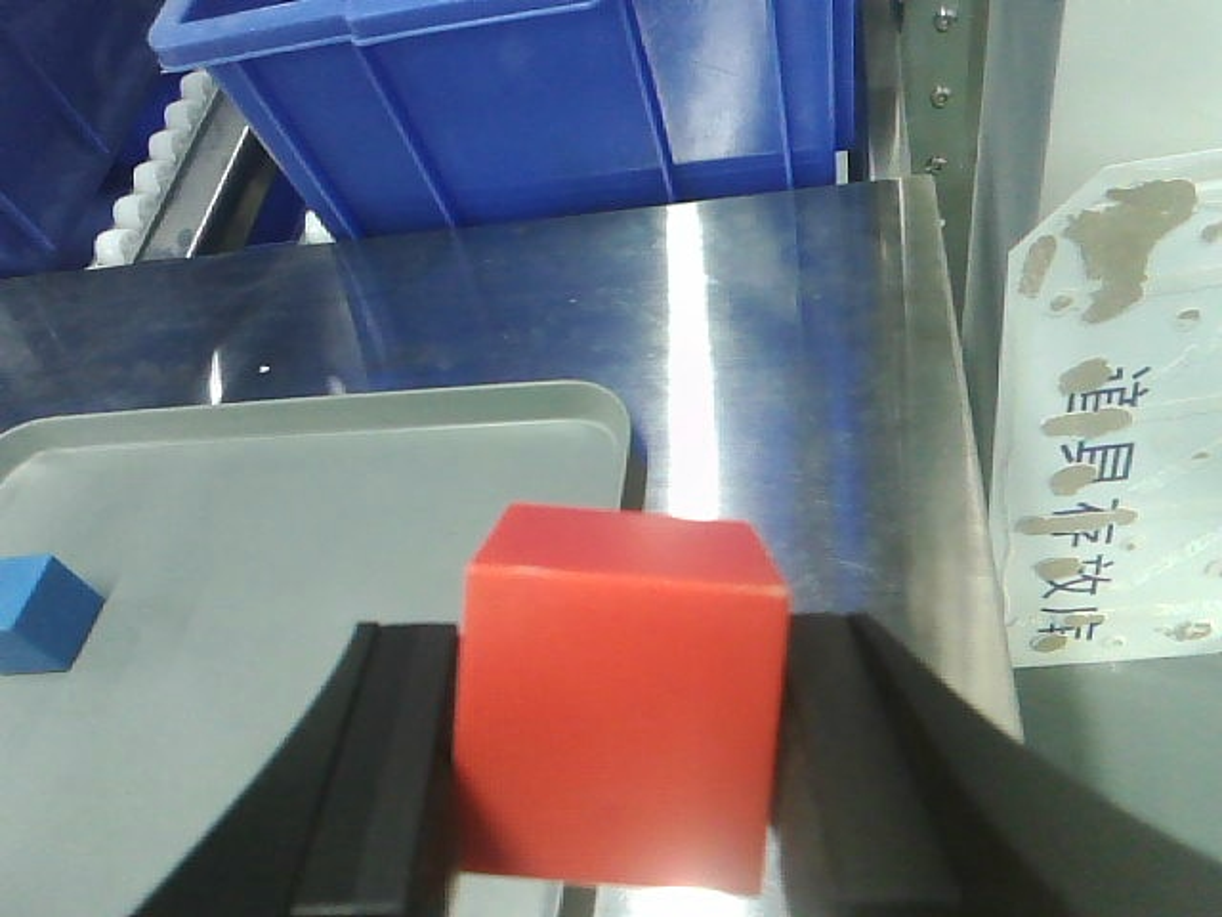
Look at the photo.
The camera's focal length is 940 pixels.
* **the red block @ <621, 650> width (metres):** 0.033
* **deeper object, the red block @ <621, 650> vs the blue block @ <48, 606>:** blue block
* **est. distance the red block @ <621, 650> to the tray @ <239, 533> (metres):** 0.361
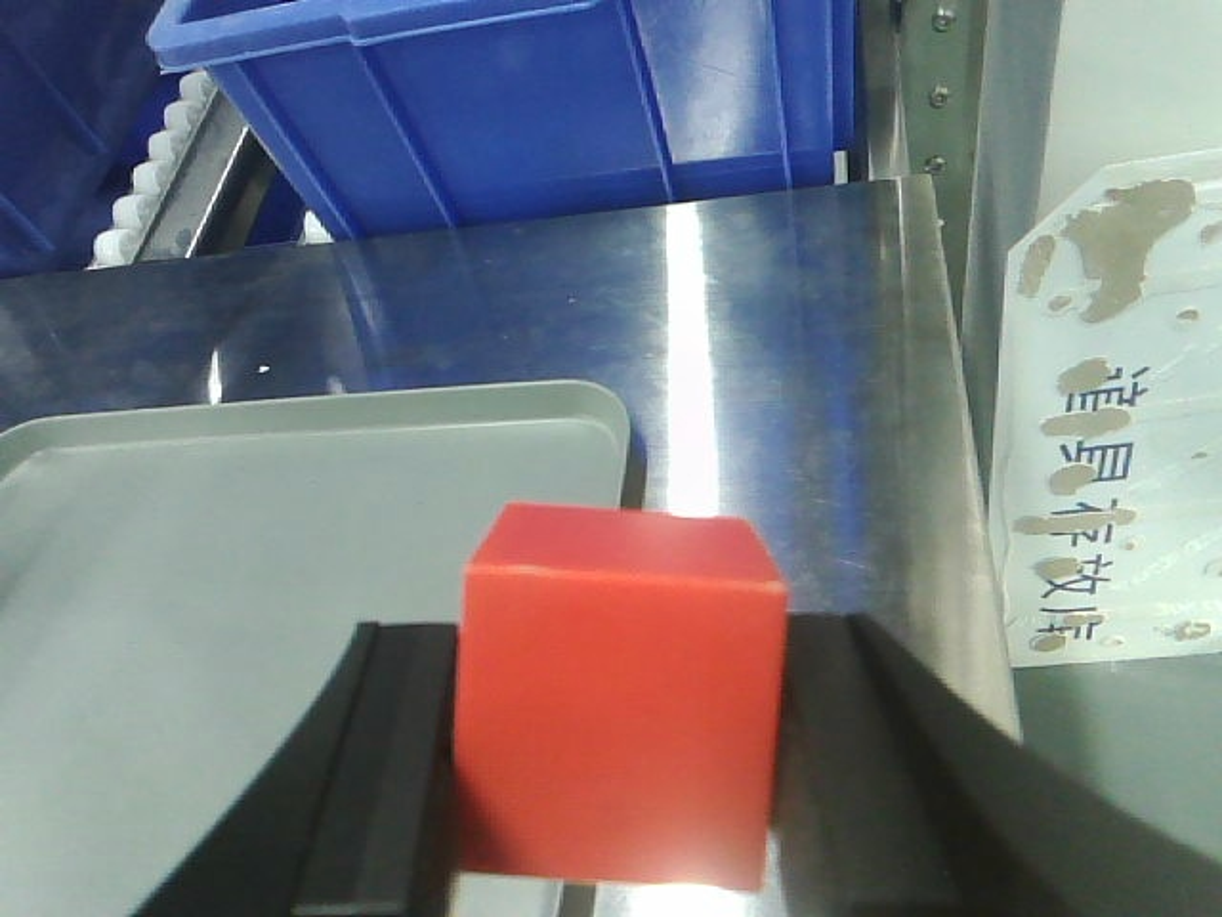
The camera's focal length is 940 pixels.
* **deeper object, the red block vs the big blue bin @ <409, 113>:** big blue bin
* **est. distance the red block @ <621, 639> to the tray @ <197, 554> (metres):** 0.368
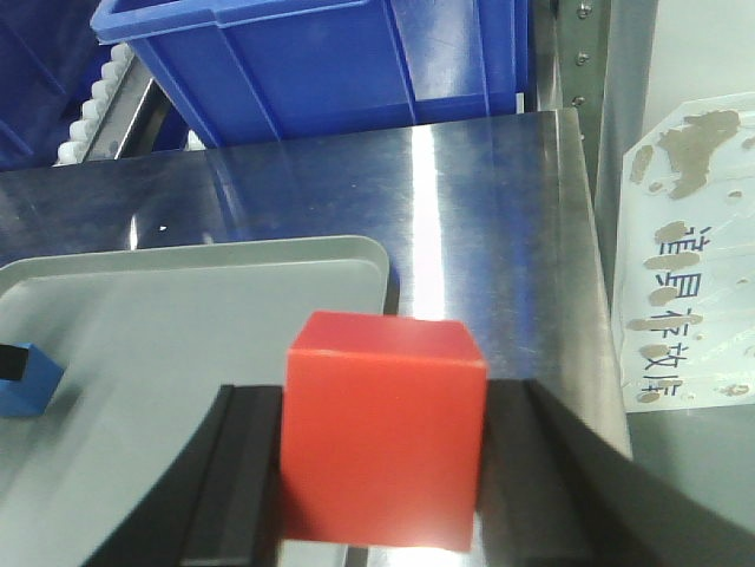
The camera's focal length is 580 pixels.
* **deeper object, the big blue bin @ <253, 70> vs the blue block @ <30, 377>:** big blue bin
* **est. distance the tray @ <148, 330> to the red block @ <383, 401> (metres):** 0.360
